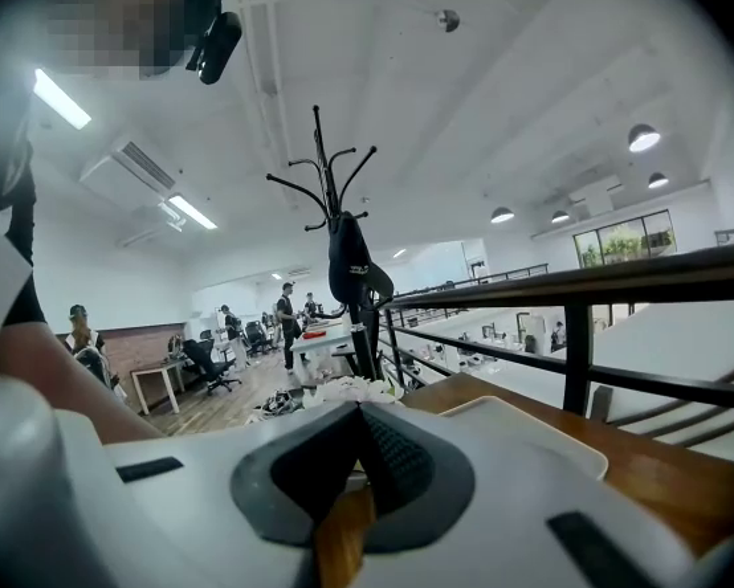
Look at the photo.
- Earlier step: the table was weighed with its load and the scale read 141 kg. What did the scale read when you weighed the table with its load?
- 141 kg
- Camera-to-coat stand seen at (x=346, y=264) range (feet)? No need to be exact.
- I'd say 2 feet.
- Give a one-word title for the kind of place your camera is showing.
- Office
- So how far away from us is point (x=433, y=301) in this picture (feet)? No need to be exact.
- Its depth is about 3 feet.
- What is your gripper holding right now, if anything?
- Nothing
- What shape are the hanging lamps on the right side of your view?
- The hanging lamps are dome-shaped.
